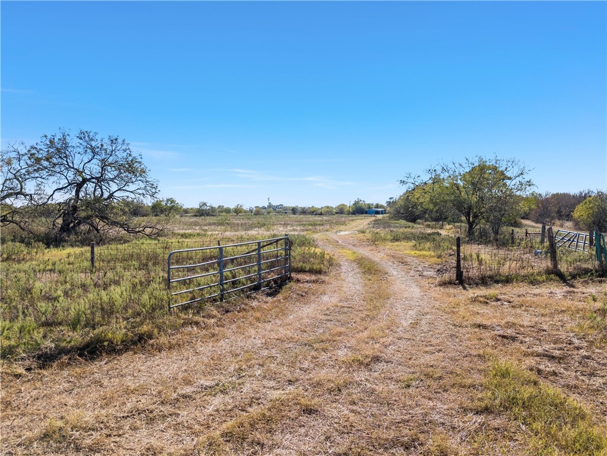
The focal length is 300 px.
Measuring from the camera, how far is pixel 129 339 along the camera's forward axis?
601 centimetres

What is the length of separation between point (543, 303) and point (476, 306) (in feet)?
5.72

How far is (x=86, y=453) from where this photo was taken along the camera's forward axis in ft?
10.9

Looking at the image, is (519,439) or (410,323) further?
(410,323)

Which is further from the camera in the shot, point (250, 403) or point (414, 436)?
point (250, 403)

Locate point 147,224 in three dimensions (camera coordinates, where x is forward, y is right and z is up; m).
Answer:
(27.89, -14.53, 0.36)

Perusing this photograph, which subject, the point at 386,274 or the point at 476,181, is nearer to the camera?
the point at 386,274

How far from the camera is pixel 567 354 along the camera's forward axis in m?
5.64

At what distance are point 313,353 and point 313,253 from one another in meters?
9.36

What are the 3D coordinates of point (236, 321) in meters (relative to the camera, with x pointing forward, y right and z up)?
(7.34, -1.65, -2.29)

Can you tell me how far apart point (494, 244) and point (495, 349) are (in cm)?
1723

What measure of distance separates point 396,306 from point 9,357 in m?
8.54

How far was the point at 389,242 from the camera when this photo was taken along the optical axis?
907 inches

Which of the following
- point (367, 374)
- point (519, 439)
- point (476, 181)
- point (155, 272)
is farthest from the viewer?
point (476, 181)

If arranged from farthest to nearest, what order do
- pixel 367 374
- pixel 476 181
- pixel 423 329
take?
pixel 476 181 > pixel 423 329 > pixel 367 374

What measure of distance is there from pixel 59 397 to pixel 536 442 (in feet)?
20.6

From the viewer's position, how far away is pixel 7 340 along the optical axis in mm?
5715

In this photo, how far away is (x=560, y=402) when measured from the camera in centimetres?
411

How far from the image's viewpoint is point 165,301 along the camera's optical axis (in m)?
7.57

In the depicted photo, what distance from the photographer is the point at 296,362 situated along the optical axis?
5.40m

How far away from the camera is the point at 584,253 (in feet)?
44.1

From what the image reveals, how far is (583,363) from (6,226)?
108ft

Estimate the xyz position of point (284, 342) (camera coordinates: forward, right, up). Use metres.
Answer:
(6.25, -0.39, -2.40)
